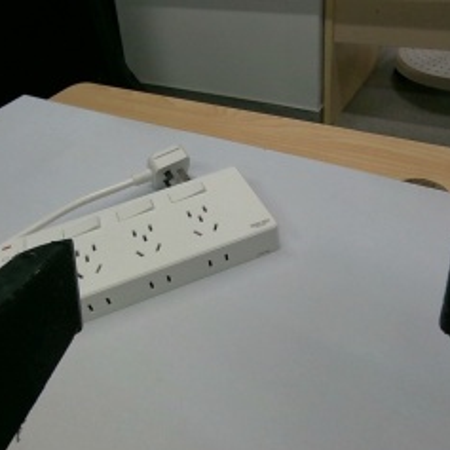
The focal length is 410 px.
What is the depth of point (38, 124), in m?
0.527
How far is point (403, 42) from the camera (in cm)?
127.6
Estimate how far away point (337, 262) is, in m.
0.294
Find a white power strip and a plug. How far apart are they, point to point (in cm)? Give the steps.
White power strip: pixel (192, 230), depth ≈ 30.2 cm
Plug: pixel (169, 162), depth ≈ 36.2 cm
Difference in the image plane ≈ 6.4 cm
Depth difference = 36.2 - 30.2 = 6.0 cm
Distance = sqrt(difference in the image plane^2 + depth difference^2) = sqrt(6.4^2 + 6.0^2) = 8.8 cm
